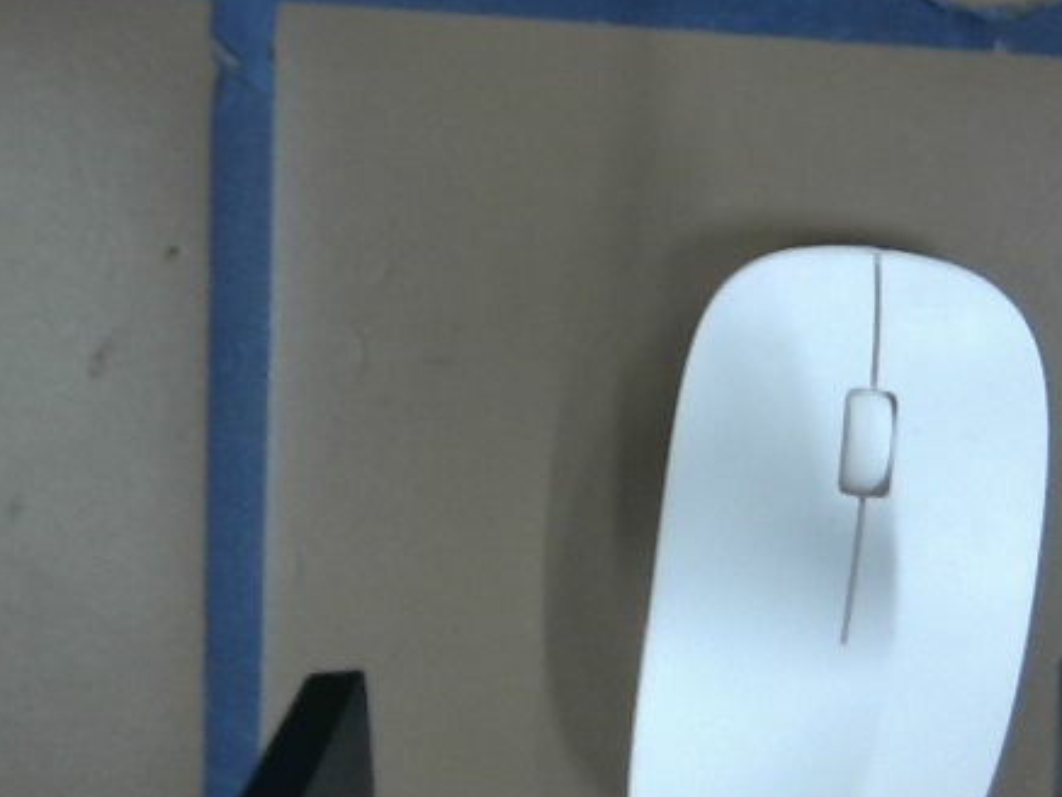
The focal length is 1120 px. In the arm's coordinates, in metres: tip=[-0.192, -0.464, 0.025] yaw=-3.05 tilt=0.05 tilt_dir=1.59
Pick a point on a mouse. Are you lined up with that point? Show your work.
Mouse: at (851, 552)
Spot straight below the gripper: (700, 641)
Error right in the image ≈ 0.023 m
Error up in the image ≈ 0.015 m
Image right, in the arm's axes = (cos(yaw), sin(yaw)) = (cos(-3.05), sin(-3.05)) = (-0.996, -0.091)
Image up, in the arm's axes = (-sin(yaw), cos(yaw)) = (0.091, -0.996)
Move = error right * image right + error up * image up = 0.023 * (-0.996, -0.091) + 0.015 * (0.091, -0.996) = (-0.022, -0.017) m
Target = tip + move = (-0.192, -0.464) + (-0.022, -0.017) = (-0.214, -0.481) m
Length of the move = sqrt((-0.022)^2 + (-0.017)^2) = 0.028 m
Lined up (within 0.02 m)? 0.028 >= 0.02, so no
